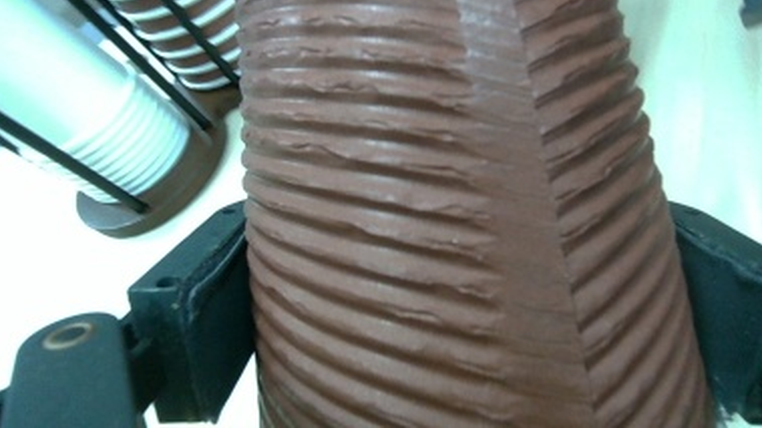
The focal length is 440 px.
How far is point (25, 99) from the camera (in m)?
0.21
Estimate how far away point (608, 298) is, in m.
0.06
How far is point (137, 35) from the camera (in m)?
0.28
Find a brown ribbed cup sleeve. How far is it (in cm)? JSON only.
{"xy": [467, 282], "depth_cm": 5.2}
